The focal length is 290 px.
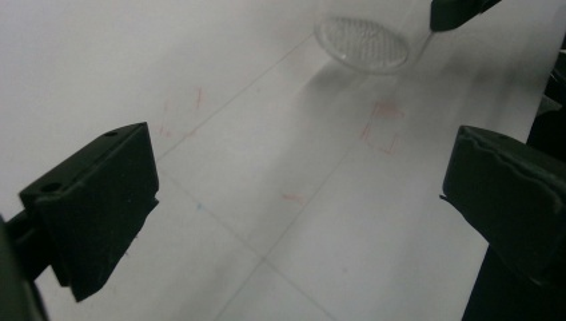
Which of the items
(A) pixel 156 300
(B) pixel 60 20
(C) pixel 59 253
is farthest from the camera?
(B) pixel 60 20

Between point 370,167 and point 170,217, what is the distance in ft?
0.447

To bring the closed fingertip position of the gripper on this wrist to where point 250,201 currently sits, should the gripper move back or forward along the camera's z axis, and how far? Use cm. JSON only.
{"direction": "forward", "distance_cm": 7.5}

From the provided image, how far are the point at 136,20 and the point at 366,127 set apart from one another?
216 millimetres

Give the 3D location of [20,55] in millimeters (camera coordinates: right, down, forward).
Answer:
(-197, -79, 217)

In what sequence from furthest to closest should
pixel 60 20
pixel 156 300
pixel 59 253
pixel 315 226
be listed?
pixel 60 20 → pixel 315 226 → pixel 156 300 → pixel 59 253

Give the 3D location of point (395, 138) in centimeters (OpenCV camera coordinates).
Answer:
(8.6, -1.7, 22.0)

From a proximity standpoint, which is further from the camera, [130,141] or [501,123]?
[501,123]

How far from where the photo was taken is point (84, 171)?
60 mm

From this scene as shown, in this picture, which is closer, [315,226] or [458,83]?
[315,226]

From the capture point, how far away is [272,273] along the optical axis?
0.538 ft

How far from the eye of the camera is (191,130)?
202 millimetres

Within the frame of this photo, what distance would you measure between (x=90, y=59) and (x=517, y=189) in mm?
271

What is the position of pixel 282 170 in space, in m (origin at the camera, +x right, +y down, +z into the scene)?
(-0.001, 0.007, 0.196)

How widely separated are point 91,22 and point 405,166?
0.280 metres

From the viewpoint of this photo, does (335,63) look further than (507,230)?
Yes

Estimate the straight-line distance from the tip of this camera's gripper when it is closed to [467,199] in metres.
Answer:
0.056

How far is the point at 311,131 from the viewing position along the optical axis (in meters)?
0.214

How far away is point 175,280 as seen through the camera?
0.511 ft

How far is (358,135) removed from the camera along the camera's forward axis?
217 millimetres

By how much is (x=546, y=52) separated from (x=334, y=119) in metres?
0.263

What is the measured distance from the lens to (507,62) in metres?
0.285

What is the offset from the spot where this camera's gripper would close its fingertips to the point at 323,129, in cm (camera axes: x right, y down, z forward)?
(2.5, -1.9, 10.9)

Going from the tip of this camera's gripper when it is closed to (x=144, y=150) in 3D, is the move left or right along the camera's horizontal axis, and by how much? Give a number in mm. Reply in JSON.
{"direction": "left", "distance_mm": 42}

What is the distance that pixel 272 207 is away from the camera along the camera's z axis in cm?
18.3

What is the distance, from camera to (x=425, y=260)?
17.9 centimetres

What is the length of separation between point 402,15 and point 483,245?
0.763 ft
